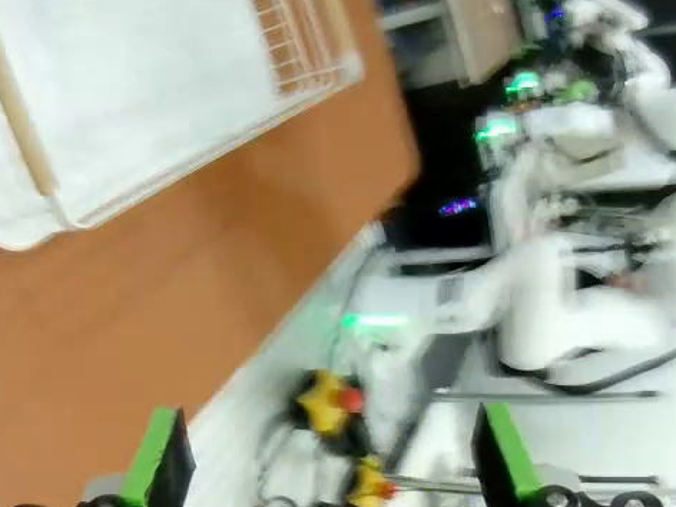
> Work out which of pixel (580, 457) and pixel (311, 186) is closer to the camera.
pixel (311, 186)
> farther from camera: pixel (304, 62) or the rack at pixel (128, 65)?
pixel (304, 62)
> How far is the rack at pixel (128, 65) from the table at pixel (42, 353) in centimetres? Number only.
28.9
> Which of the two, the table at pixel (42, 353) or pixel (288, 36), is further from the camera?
pixel (288, 36)
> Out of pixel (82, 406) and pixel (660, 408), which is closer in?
pixel (82, 406)
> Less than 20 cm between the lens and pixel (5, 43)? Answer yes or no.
no
